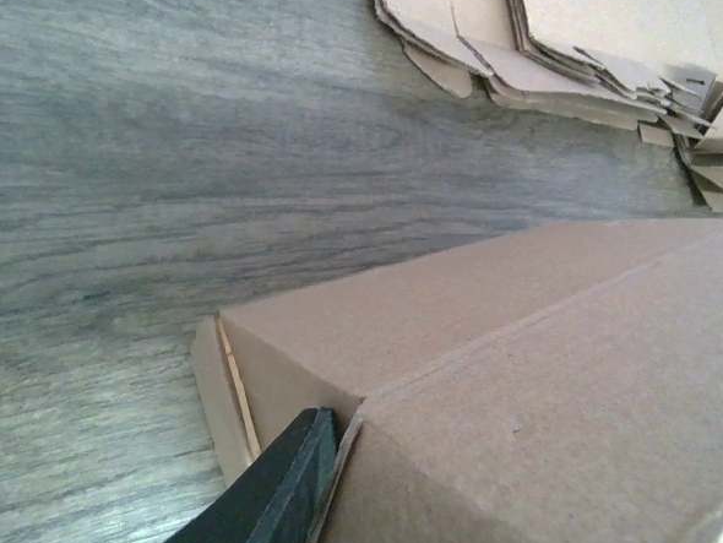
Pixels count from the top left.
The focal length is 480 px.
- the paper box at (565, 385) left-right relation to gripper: Right
